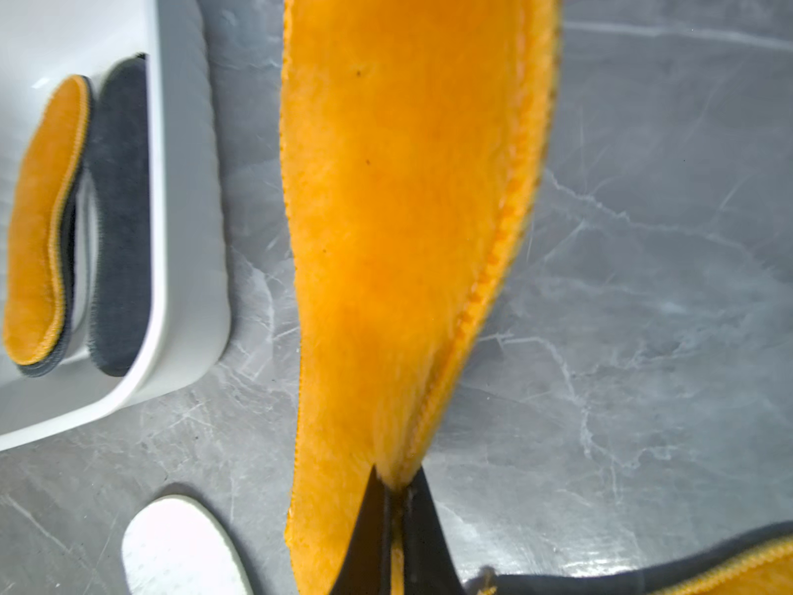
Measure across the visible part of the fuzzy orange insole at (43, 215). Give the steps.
Physical size ≈ 22.9 cm
Edges: (26, 365), (59, 86)
Apparent size = √((59 - 26)² + (365 - 86)²) = 281 px
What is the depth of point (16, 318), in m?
0.246
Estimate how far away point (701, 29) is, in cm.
19.8
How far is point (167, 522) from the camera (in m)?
0.219
